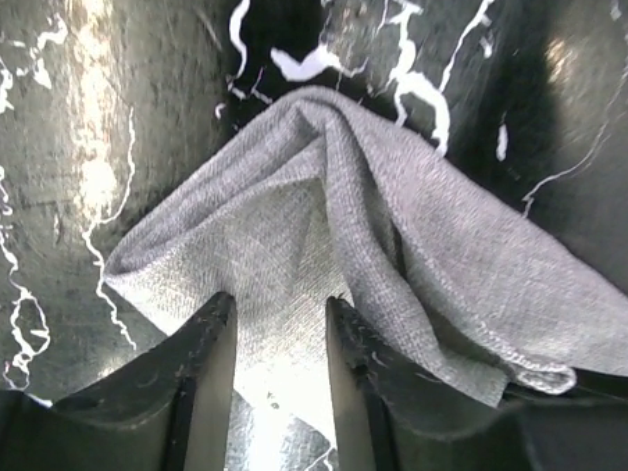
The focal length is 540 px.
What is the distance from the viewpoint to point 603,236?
0.179m

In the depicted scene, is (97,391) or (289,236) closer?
(97,391)

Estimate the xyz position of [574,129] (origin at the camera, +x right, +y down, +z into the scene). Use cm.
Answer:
(7.5, -3.1, 15.9)

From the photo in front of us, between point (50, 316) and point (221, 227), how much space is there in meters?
0.067

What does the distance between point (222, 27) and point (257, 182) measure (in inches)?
1.60

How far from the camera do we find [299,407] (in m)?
0.182

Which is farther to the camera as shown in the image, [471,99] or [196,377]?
[471,99]

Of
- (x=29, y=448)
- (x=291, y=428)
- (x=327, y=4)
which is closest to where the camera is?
(x=29, y=448)

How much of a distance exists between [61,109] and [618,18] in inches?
5.83

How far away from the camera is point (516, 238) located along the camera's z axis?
163 mm

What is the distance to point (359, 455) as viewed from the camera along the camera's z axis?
94mm

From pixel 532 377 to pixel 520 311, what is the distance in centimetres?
4.5

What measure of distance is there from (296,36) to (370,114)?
0.090 ft

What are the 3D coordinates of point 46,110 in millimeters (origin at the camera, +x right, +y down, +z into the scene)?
(-70, -33, 138)

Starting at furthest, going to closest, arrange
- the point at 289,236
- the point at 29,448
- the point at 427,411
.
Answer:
the point at 289,236 → the point at 427,411 → the point at 29,448

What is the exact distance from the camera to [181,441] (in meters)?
0.071

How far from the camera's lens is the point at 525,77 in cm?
15.0

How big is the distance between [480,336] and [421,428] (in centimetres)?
7.7

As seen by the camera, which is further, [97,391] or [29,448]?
[97,391]

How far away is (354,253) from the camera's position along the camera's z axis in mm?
136

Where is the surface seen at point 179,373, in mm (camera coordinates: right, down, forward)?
(-22, 23, 89)

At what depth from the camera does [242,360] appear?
172 millimetres

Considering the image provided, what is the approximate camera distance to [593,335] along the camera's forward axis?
0.175 metres
